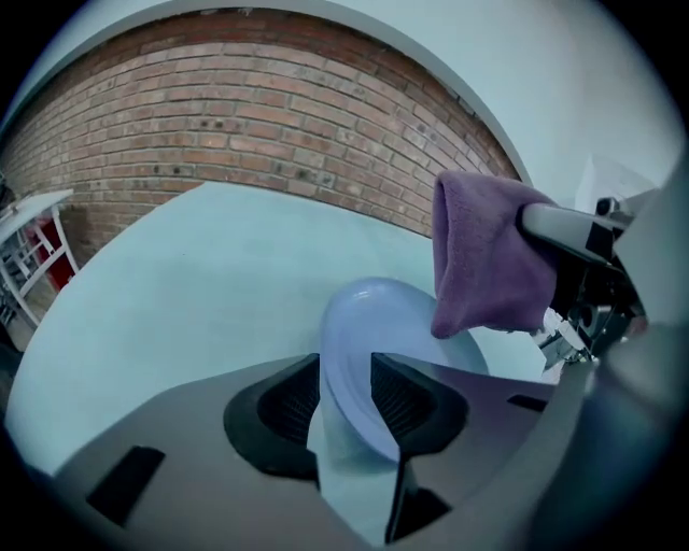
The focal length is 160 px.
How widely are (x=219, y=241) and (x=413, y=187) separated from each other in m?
0.760

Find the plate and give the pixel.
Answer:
[377, 324]

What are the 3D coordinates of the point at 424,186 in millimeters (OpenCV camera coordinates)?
(372, -413, 665)

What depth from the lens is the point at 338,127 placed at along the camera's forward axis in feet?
1.499

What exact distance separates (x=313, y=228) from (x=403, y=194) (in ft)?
1.655

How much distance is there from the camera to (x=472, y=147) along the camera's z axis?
55.8cm

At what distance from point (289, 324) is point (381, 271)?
0.231m

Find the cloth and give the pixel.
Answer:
[484, 259]

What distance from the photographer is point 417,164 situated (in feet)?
1.940

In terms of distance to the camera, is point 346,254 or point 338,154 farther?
point 338,154

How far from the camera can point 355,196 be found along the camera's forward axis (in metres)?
0.637

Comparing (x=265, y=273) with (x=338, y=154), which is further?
(x=338, y=154)

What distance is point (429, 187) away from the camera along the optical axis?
2.205ft

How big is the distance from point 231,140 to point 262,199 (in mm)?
275

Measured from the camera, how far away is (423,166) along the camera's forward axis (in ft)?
1.974

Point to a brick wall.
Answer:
[270, 119]

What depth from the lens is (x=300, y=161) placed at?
0.509 meters

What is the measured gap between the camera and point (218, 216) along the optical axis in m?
0.291

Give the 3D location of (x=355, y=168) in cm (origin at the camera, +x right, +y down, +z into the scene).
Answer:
(4.0, -41.3, 56.5)
